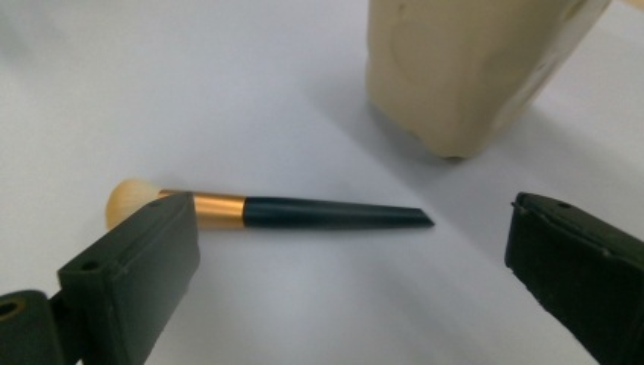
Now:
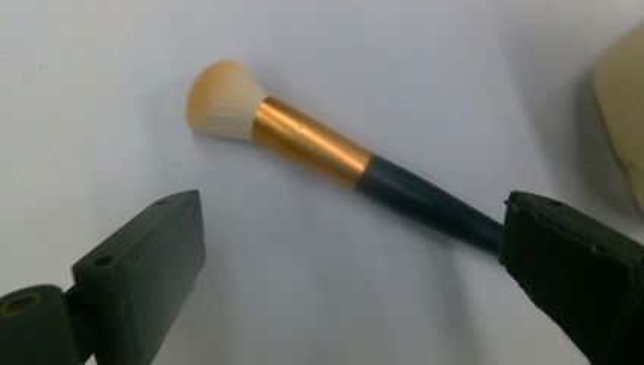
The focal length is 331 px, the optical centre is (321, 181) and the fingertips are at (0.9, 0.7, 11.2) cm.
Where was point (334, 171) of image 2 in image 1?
[224, 218]
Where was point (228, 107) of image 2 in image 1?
[133, 205]
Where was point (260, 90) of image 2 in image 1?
[156, 187]
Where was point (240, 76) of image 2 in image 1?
[138, 183]
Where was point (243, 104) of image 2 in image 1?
[144, 199]
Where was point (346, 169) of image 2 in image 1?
[230, 213]
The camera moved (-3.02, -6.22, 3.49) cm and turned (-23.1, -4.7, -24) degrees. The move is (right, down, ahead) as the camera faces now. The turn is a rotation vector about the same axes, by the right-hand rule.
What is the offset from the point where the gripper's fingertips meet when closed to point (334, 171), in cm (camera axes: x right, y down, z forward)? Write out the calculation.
Same point in image 1: (224, 218)
Lens distortion: small
Corrected for the turn = (224, 218) rotated by (23.1, 4.7, 24) degrees = (269, 46)
Disparity in y = 46 - 171 = -125 px
Pixels from centre = 46 - 181 = -135 px
Depth = (focal length * move down - pixels from centre * move ahead) / disparity = (331 * (-6.22) - (-135) * 3.49) / (-125) = (-2058.82 - (-471.15)) / (-125) = -1587.67 / (-125) = 12.7 cm
Right of the camera = (x - centre x) * depth / focal length = (334 - 321) * 12.7 / 331 = 0.5 cm
Down from the camera = (y - centre y) * depth / focal length = (171 - 181) * 12.7 / 331 = -0.4 cm
Offset = (right, down, depth) - fingertips = (0.5, -0.4, 12.7) - (0.9, 0.7, 11.2) = (-0.4, -1.1, 1.5) cm
Would closing now pinch that exact spot? no
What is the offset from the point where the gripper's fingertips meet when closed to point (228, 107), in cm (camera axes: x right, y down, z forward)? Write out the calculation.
Same point in image 1: (133, 205)
Lens distortion: small
Corrected for the turn = (133, 205) rotated by (23.1, 4.7, 24) degrees = (186, -7)
Disparity in y = -7 - 107 = -114 px
Pixels from centre = -7 - 181 = -188 px
Depth = (focal length * move down - pixels from centre * move ahead) / disparity = (331 * (-6.22) - (-188) * 3.49) / (-114) = (-2058.82 - (-656.12)) / (-114) = -1402.7 / (-114) = 12.3 cm
Right of the camera = (x - centre x) * depth / focal length = (228 - 321) * 12.3 / 331 = -3.5 cm
Down from the camera = (y - centre y) * depth / focal length = (107 - 181) * 12.3 / 331 = -2.7 cm
Offset = (right, down, depth) - fingertips = (-3.5, -2.7, 12.3) - (0.9, 0.7, 11.2) = (-4.4, -3.4, 1.1) cm
Would closing now pinch that exact spot? no
